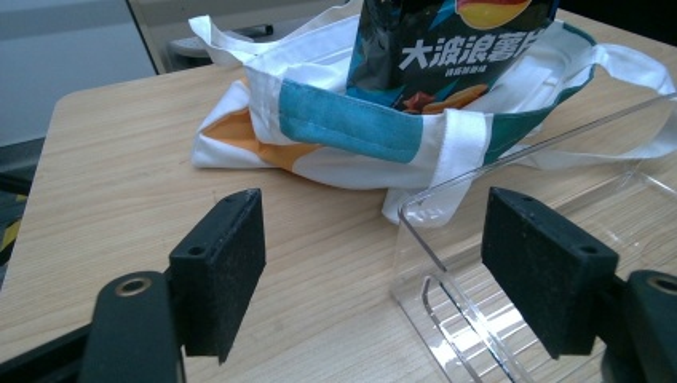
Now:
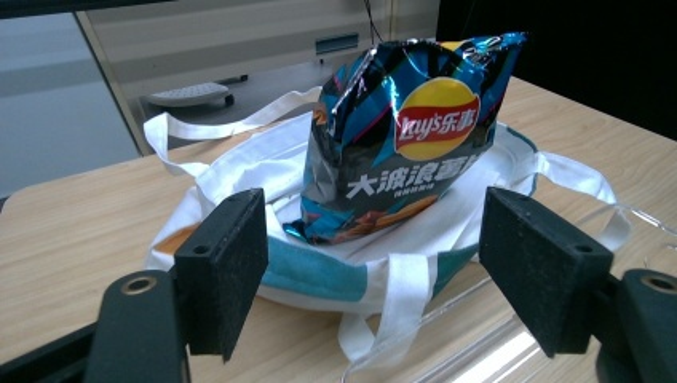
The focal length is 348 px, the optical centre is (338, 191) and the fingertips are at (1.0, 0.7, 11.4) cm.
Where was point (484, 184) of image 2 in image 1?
[534, 80]
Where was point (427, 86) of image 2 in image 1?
out of view
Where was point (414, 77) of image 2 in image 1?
out of view
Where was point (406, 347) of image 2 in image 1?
[456, 201]
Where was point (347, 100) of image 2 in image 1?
out of view
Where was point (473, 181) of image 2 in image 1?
[523, 77]
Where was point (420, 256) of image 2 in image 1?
[478, 112]
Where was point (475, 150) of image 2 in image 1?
[535, 24]
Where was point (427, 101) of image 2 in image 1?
out of view
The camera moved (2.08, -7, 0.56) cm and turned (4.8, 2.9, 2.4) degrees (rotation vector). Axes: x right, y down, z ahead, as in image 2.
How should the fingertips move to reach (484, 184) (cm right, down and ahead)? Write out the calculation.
Same point in image 1: (534, 80)
Lens distortion: small
Corrected for the turn = (534, 80) rotated by (-4.8, -2.9, -2.4) degrees = (503, 106)
Disparity in y = 106 - 184 = -78 px
Pixels from centre = 106 - 191 = -85 px
Depth = (focal length * move down - pixels from centre * move ahead) / disparity = (348 * (-7) - (-85) * 0.56) / (-78) = (-2436 - (-47.6)) / (-78) = -2388.4 / (-78) = 30.6 cm
Right of the camera = (x - centre x) * depth / focal length = (484 - 338) * 30.6 / 348 = 12.8 cm
Down from the camera = (y - centre y) * depth / focal length = (184 - 191) * 30.6 / 348 = -0.6 cm
From the fingertips = (right, down, depth) - fingertips = (12.8, -0.6, 30.6) - (1.0, 0.7, 11.4) = (11.8, -1.3, 19.2) cm
Between the fingers? no
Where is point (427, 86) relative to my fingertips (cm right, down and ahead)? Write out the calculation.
Same point in image 1: out of view, so can't triangulate
Estimated depth: about 20.2 cm
Right of the camera = (x - centre x) * depth / focal length = (427 - 338) * 20.2 / 348 = 5.2 cm
Down from the camera = (y - centre y) * depth / focal length = (86 - 191) * 20.2 / 348 = -6.1 cm
From the fingertips = (right, down, depth) - fingertips = (5.2, -6.1, 20.2) - (1.0, 0.7, 11.4) = (4.2, -6.8, 8.8) cm
Between the fingers? no
